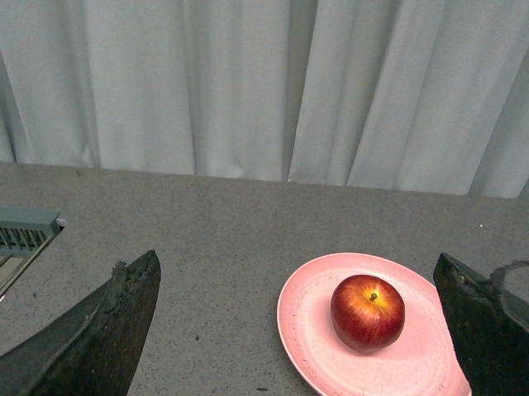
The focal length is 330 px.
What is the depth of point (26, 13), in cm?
55.9
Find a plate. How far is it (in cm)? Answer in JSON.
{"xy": [419, 366], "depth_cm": 36.8}
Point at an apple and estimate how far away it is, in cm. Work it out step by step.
Pixel: (366, 304)
Opposite edges: (367, 275), (367, 353)
Size in pixels = 353 - 275 = 78 px
Real size ≈ 8.4 cm
Depth = focal length · real size / size in pixels = 330 · 8.4 / 78 = 35.5 cm
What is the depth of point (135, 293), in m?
0.082
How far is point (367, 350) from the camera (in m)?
0.354
